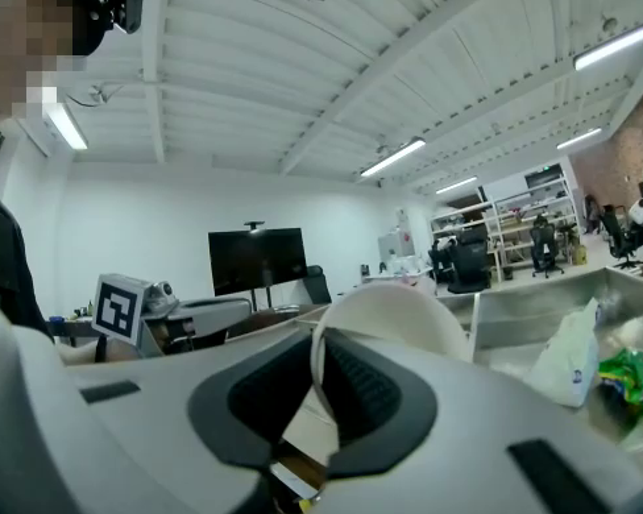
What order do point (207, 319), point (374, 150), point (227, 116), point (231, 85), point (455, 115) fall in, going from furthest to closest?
point (374, 150) > point (455, 115) > point (227, 116) > point (231, 85) > point (207, 319)

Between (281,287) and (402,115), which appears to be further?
(281,287)

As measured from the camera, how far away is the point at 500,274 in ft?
11.682

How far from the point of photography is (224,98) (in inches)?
56.97

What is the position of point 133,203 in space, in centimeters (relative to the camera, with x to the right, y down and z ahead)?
(-246.2, -59.9, 195.5)

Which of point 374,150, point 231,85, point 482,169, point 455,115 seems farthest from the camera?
point 482,169

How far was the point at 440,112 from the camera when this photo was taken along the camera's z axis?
2026mm

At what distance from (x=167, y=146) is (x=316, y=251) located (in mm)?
2678

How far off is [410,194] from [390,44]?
4186 mm

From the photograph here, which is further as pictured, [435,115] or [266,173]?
[266,173]

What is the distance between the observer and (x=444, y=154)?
3.290 m

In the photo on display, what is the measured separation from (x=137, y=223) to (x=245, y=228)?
1.478 m

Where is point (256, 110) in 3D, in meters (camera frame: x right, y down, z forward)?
(-0.705, -1.545, 1.708)

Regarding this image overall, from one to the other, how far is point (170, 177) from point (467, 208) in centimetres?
647.3

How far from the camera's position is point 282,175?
307.6cm

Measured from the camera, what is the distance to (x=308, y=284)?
3242 millimetres

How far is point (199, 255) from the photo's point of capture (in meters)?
2.414

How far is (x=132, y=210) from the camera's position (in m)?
1.948

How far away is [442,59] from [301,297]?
11.601ft

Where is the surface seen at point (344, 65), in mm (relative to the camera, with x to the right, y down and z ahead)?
(219, -1694, 1284)

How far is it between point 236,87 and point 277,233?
175.8 cm

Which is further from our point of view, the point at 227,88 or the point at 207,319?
the point at 227,88

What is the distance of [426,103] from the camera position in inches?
72.93
